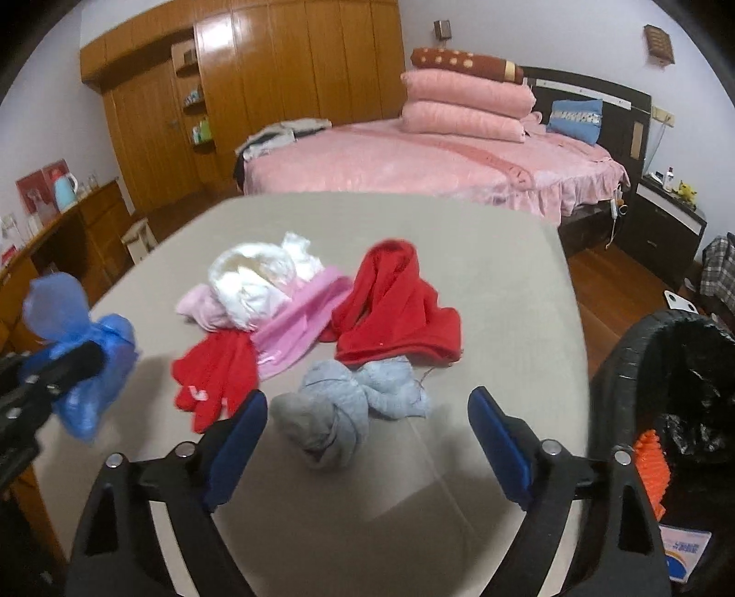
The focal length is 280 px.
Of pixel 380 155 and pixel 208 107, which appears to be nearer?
pixel 380 155

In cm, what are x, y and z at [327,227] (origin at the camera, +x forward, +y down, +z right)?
(32.9, -10.5, -4.9)

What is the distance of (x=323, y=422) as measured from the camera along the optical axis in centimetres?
11.2

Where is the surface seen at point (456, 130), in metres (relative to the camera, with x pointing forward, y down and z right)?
(1.043, -0.837, 0.406)

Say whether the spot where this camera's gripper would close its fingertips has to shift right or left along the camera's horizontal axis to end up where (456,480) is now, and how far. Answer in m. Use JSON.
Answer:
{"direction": "right", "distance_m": 0.043}

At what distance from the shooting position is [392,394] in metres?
0.145

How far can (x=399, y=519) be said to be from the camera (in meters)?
0.106

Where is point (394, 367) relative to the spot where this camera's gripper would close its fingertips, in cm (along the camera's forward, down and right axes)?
(1.8, -0.8, 1.3)

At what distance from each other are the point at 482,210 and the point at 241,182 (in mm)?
1738

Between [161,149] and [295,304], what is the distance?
3.674 meters

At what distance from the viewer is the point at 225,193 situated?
8.042 ft

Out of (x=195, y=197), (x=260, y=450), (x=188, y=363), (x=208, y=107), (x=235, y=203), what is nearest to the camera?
(x=260, y=450)

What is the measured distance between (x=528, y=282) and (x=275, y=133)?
1714 mm

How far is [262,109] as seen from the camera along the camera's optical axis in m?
2.216

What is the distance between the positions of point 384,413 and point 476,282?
0.143 metres

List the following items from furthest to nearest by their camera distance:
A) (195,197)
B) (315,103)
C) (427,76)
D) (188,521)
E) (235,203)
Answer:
(195,197) > (315,103) > (427,76) > (235,203) > (188,521)

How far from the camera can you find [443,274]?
9.41 inches

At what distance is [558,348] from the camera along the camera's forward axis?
167 mm

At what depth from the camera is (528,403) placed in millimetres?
142

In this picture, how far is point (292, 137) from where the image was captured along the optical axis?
1.380 metres

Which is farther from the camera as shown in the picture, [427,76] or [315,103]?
[315,103]

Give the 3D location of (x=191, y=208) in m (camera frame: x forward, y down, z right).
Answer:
(2.324, -1.076, -1.792)

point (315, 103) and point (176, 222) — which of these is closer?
point (176, 222)

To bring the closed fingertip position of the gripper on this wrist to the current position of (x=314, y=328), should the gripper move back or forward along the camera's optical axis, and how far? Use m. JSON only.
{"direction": "forward", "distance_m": 0.051}

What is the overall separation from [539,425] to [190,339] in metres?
0.264

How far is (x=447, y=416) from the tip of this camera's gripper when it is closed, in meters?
0.050

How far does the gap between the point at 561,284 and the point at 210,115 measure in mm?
3188
